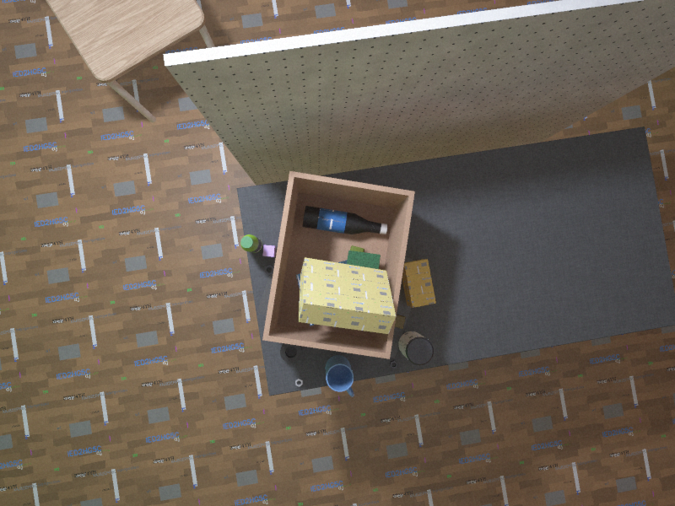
Prompt: Work out how far the can at column 416, row 347 is from the camera's viewpoint.
Response: 1.15 m

Prompt: What's the spatial distance between the can at column 416, row 347 and the bottle at column 251, row 244?
Response: 0.50 m

Prompt: Which is the more distant of the bottle at column 251, row 244 and point column 119, row 65?
Response: Point column 119, row 65

Prompt: Is point column 396, row 503 further away from the camera than point column 308, row 255? Write 1 for yes and 0 for no.
Response: 1

Prompt: Range to the sponge at column 364, row 259?
Response: 1.18 m

Prompt: Could you tell me how far apart point column 396, row 503 and the sponge at column 364, row 259 really are?
Response: 1.37 m

Prompt: What depth would a depth sensor at the camera report for point column 326, row 201?
Response: 1.26 m

Prompt: How far is point column 295, row 279 from point column 308, row 255?
Response: 0.08 m

